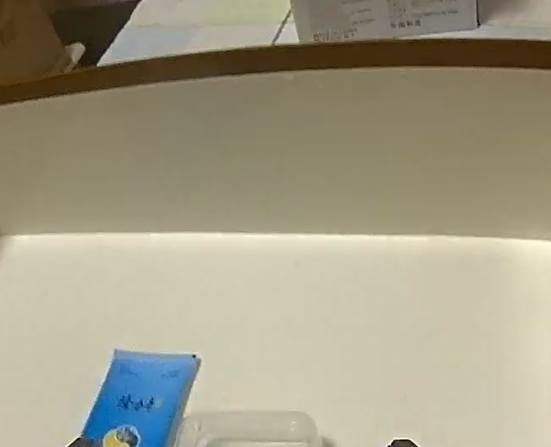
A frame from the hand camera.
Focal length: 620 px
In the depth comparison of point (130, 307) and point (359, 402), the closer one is point (359, 402).
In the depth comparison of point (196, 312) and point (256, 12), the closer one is point (196, 312).
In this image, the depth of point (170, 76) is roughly 0.264m.
